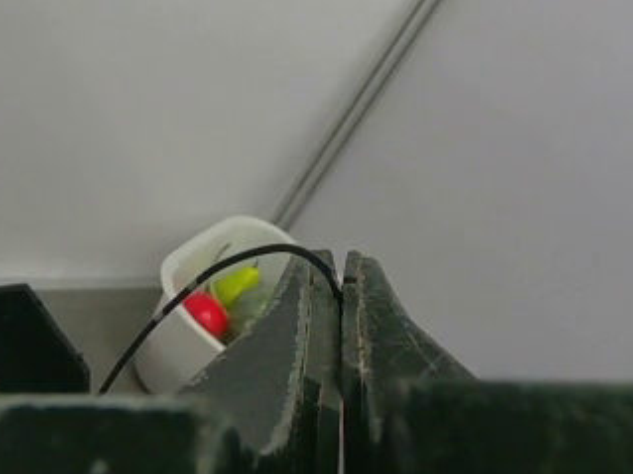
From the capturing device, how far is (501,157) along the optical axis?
1067mm

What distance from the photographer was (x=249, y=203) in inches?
48.99

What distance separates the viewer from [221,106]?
1060 millimetres

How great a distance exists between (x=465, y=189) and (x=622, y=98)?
251 millimetres

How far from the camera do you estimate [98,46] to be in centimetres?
88.2

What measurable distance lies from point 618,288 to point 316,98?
50.8cm

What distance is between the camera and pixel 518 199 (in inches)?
41.24

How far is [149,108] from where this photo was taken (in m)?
0.990

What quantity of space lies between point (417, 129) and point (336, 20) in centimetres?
20.7

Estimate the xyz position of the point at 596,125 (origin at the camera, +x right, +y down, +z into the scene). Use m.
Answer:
(0.362, -0.144, 0.981)

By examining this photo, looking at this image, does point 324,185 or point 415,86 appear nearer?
point 415,86

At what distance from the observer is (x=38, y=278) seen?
1.075 m

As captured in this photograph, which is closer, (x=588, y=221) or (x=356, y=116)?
(x=588, y=221)

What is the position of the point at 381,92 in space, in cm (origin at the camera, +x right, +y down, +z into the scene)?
(10.3, -22.7, 120.4)

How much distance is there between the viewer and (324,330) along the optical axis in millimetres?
103

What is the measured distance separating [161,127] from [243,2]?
0.196m

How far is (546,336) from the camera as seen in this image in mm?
1017

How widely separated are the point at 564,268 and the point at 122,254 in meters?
0.624

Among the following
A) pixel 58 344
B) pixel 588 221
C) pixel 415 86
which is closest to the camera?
pixel 58 344

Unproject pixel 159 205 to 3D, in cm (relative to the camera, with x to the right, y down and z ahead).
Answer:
(-22.3, -4.7, 112.6)

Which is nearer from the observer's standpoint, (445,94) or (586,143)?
(586,143)

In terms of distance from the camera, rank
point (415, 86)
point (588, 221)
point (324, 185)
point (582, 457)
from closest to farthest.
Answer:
point (582, 457)
point (588, 221)
point (415, 86)
point (324, 185)

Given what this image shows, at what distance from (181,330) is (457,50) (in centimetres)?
56.0
